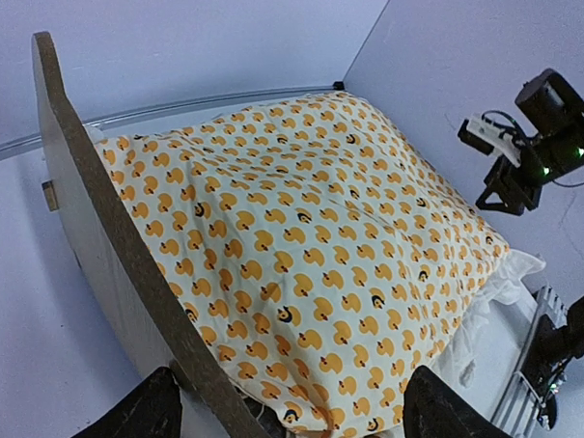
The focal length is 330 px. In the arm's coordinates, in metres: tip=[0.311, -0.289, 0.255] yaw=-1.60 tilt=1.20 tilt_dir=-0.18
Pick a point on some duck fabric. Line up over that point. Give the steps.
Duck fabric: at (324, 261)
Going straight down, the gripper lands at: (203, 432)
Gap right in the image ~ 0.055 m
Gap up in the image ~ 0.116 m
Image right, in the arm's axes = (cos(yaw), sin(yaw)) = (cos(-1.60), sin(-1.60)) = (-0.029, -1.000)
Image up, in the arm's axes = (-sin(yaw), cos(yaw)) = (1.000, -0.029)
Move = gap right * image right + gap up * image up = 0.055 * (-0.029, -1.000) + 0.116 * (1.000, -0.029) = (0.114, -0.058) m
Target = tip + move = (0.311, -0.289) + (0.114, -0.058) = (0.425, -0.347) m
Length of the move = sqrt(0.114**2 + (-0.058)**2) = 0.128 m
Already lined up (within 0.02 m)? 0.128 >= 0.02, so no
